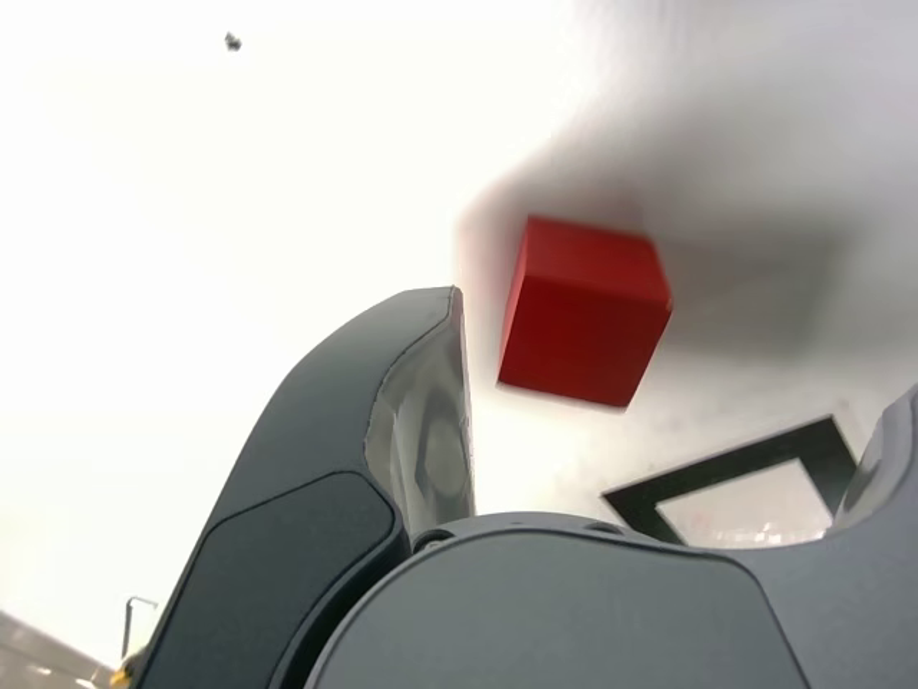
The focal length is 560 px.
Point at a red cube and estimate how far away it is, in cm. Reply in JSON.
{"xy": [591, 302], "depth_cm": 14.8}
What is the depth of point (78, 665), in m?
0.477
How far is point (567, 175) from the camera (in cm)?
16.8
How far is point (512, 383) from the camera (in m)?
0.168
